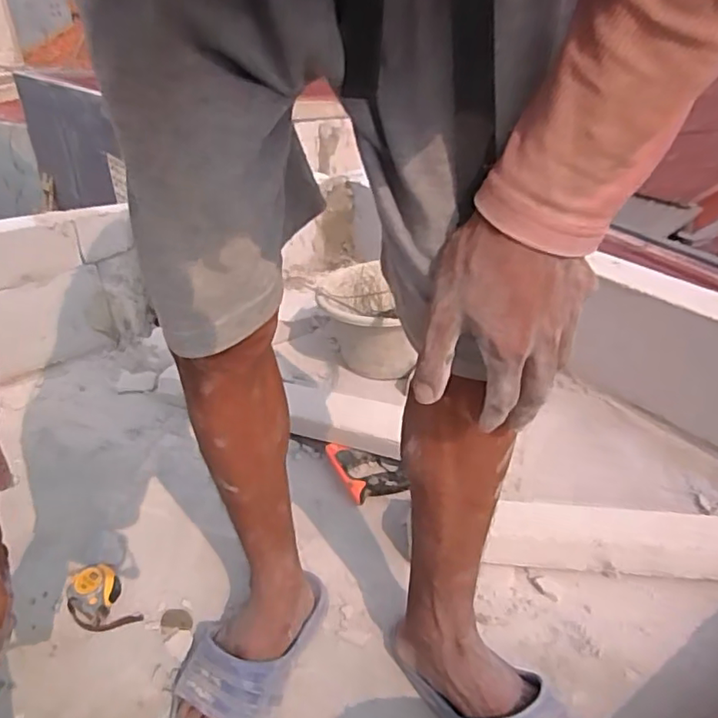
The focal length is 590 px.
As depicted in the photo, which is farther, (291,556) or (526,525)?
(526,525)

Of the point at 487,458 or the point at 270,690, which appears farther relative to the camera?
the point at 270,690

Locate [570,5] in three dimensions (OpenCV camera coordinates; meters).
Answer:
(0.119, -0.207, 0.396)

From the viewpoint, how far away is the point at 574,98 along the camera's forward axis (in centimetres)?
34.1

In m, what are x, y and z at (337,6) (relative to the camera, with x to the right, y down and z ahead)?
(-0.019, -0.220, 0.395)

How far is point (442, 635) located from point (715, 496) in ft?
1.706

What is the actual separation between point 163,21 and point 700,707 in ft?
2.617

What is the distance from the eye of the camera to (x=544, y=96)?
0.360 meters

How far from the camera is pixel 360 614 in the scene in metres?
0.716

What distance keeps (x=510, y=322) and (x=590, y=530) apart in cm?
46.1

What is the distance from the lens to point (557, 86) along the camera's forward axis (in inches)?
13.62

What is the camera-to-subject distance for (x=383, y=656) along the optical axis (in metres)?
0.675

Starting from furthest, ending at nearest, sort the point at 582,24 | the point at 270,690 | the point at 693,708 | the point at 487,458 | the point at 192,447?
the point at 192,447 > the point at 693,708 > the point at 270,690 > the point at 487,458 > the point at 582,24

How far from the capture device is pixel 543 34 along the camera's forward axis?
39.0cm

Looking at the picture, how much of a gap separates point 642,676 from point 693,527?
19.8cm

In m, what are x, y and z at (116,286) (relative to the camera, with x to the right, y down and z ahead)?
(-0.501, -0.147, 1.152)

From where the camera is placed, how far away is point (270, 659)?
23.54 inches

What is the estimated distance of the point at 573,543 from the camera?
0.752 meters

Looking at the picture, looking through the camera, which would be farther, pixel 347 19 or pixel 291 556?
pixel 291 556

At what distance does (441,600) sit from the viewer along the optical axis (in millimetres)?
586

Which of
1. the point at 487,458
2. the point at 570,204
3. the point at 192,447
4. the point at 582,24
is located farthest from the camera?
the point at 192,447

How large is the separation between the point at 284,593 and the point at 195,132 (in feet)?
1.570

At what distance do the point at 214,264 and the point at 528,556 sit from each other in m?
0.569
